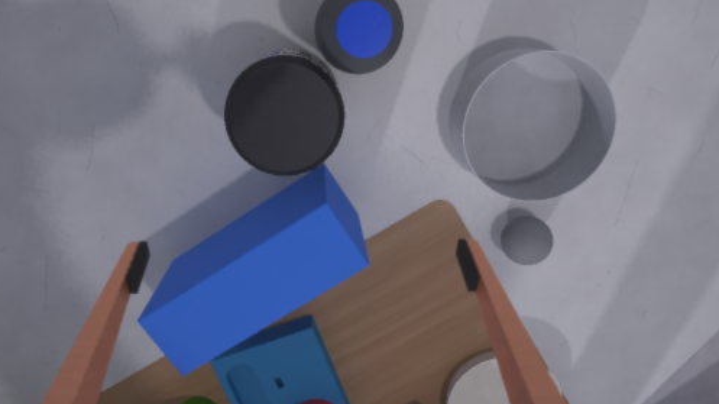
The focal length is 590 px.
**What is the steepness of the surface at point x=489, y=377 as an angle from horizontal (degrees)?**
0

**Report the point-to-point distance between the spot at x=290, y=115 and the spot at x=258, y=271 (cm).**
10.5

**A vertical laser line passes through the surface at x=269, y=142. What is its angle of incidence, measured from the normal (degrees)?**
0

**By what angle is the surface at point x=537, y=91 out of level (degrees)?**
0

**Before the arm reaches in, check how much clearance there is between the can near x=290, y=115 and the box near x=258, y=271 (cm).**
2.2

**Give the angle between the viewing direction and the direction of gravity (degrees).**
17

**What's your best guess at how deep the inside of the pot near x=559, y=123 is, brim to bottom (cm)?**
4.5

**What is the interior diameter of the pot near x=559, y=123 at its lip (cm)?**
10.6

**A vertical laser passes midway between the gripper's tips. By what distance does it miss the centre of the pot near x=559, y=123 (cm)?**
16.3

